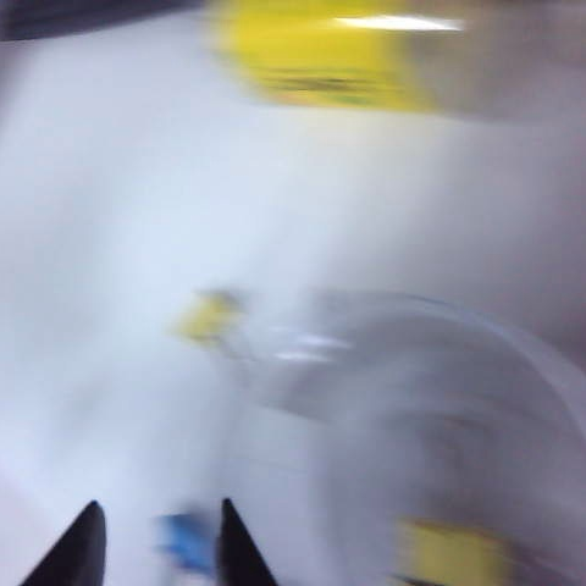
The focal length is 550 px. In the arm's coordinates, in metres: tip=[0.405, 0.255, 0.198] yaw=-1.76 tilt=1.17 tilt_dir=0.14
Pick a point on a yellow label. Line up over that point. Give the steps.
Yellow label: pixel (311, 51)
Going straight down, the gripper lands at: (408, 555)
Offset right in the image ≈ 0.010 m, after correcting for the viewing angle (in raw pixels, the point is left of the landing spot)
Offset up in the image ≈ 0.168 m
Image right, in the arm's axes = (cos(yaw), sin(yaw)) = (cos(-1.76), sin(-1.76)) = (-0.188, -0.982)
Image up, in the arm's axes = (-sin(yaw), cos(yaw)) = (0.982, -0.188)
Move = offset right * image right + offset up * image up = 0.010 * (-0.188, -0.982) + 0.168 * (0.982, -0.188) = (0.163, -0.041) m
New position = tip + move = (0.405, 0.255) + (0.163, -0.041) = (0.568, 0.214) m
Length of the move = sqrt(0.163^2 + (-0.041)^2) = 0.168 m
Lined up already (within 0.02 m)? 0.168 >= 0.02, so no
